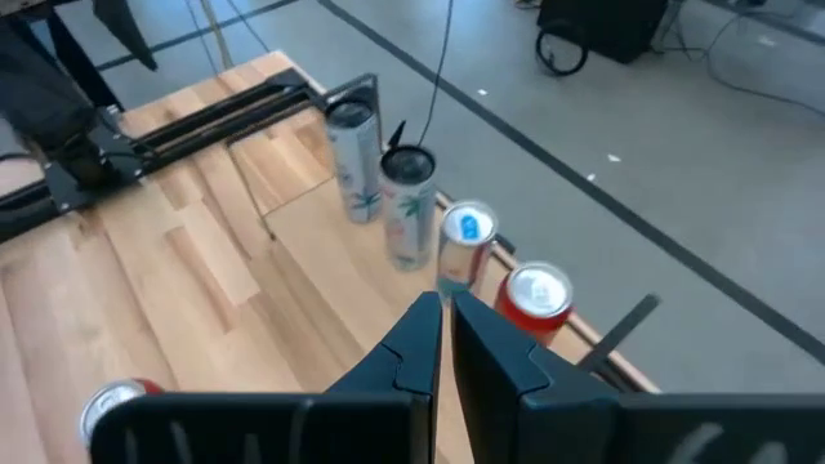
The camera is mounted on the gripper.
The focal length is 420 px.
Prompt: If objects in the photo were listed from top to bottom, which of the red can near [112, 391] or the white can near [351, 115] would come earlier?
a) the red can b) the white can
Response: b) the white can

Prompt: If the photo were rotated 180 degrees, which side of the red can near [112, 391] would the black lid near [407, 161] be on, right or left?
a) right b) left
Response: b) left

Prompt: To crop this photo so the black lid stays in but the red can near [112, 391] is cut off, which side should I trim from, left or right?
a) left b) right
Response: a) left

